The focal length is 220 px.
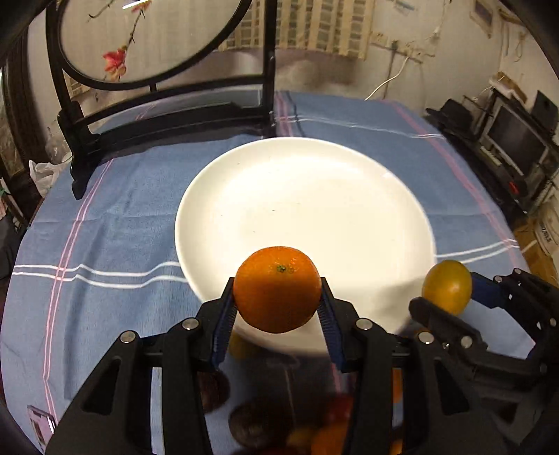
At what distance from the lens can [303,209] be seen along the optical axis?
9.09 inches

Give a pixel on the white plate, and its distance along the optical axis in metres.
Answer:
(304,210), 0.229 metres

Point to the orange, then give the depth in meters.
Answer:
[277,289], 0.093 meters

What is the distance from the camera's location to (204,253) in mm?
177

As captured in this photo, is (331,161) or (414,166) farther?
(414,166)

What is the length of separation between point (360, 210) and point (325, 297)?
16.2cm

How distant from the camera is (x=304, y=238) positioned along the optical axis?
8.20 inches

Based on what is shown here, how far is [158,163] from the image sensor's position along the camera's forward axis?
0.914 feet

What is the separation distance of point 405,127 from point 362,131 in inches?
5.85

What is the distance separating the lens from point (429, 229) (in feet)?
0.61

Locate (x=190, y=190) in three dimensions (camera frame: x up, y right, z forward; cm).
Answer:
(4.0, -8.5, 19.9)

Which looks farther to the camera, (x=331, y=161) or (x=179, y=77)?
(x=179, y=77)

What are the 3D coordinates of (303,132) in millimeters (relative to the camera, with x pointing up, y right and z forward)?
(173, 47, 350)

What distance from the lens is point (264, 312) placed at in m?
0.09

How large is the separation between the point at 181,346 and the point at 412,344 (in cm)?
8.7

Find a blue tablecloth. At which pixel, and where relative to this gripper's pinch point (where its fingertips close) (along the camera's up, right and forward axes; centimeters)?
[115,224], offset (4.2, -19.7, 8.0)

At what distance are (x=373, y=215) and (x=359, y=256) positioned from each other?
0.200 feet

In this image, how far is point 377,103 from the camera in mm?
477

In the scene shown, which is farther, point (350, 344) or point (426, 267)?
point (426, 267)

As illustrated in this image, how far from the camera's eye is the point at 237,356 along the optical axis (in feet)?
0.47
